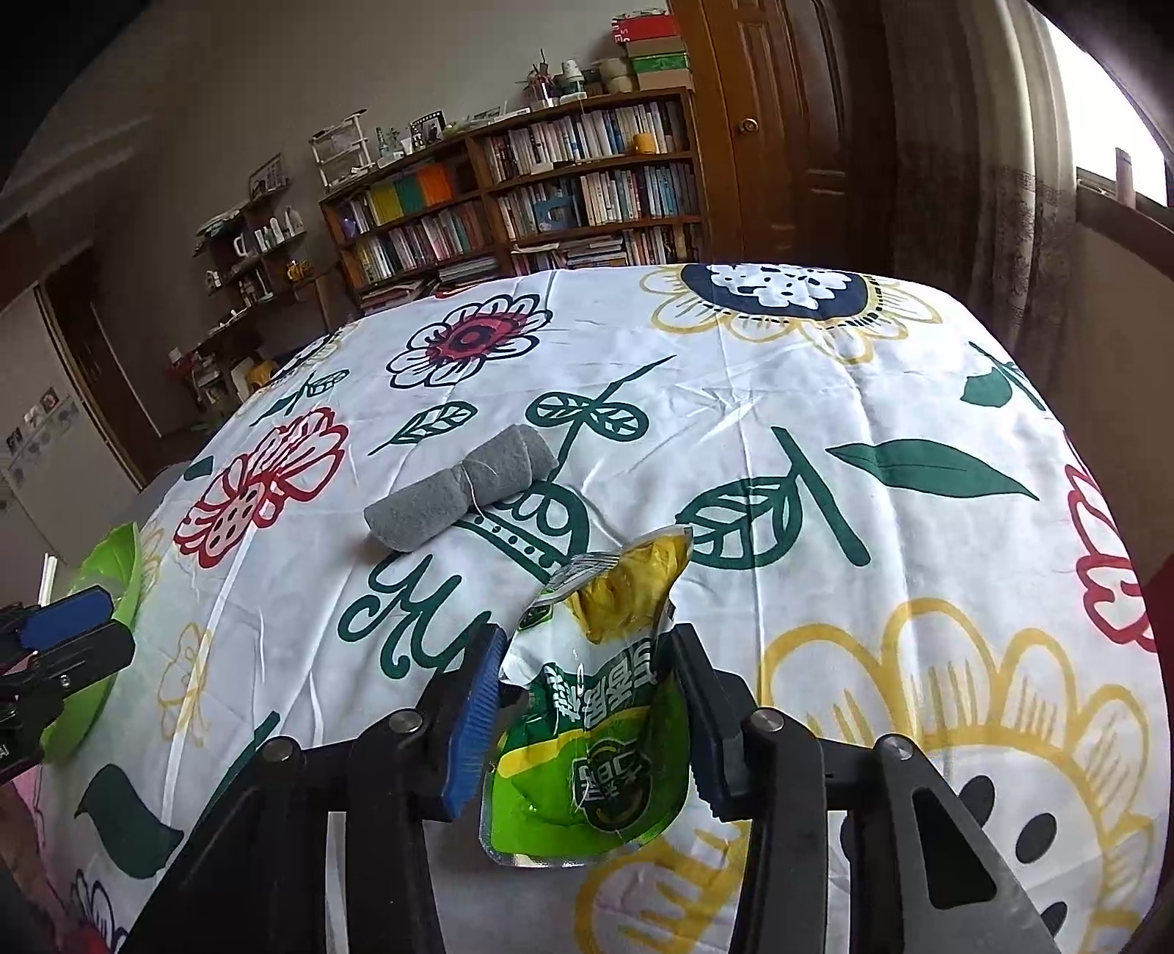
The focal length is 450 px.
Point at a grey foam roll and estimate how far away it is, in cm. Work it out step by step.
Position in the image: (515, 459)
Edges: (376, 537), (545, 442)
Apparent size = √((545 - 376)² + (537 - 442)²) = 194 px
Physical size ≈ 8.5 cm
Distance from the camera = focal length × physical size / apparent size = 450 × 8.5 / 194 = 19.7 cm
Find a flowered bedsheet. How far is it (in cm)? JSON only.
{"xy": [910, 558], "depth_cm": 13.8}
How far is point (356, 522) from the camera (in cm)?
21.6
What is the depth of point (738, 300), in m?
0.297
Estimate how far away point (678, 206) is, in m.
1.359
